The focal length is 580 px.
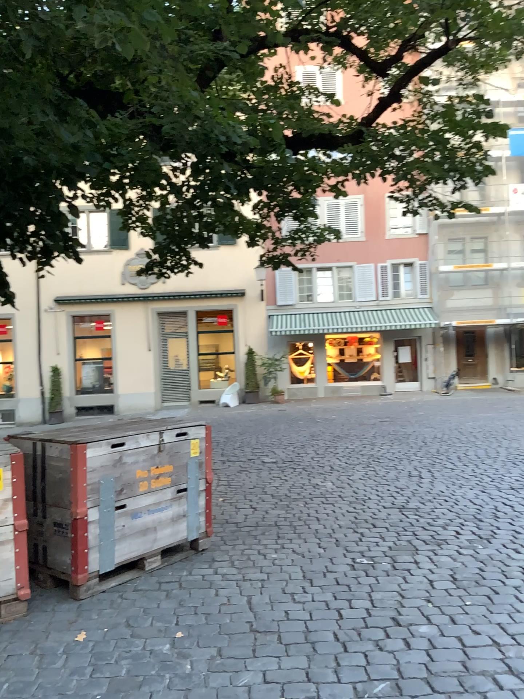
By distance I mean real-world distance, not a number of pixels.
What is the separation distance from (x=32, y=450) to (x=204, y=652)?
167 cm

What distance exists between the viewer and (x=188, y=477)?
4.30 m

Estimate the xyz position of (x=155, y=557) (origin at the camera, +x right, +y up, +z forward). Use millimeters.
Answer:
(-738, -1507, 4086)

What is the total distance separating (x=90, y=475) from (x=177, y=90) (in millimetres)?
2927

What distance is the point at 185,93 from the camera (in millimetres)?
4516

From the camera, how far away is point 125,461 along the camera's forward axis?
12.6 feet

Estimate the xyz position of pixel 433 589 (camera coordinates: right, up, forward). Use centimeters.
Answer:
(104, -149, 350)

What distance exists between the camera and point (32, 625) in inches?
125

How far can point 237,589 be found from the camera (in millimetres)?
3574

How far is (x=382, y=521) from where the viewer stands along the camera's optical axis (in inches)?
193

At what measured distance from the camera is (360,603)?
10.9 ft

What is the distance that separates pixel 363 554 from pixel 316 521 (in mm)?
836

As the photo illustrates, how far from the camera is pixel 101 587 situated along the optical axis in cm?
363

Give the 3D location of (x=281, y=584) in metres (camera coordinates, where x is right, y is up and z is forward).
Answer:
(0.13, -1.52, 3.64)

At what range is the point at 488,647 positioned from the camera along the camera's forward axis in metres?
2.84

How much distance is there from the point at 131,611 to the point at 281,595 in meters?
0.88
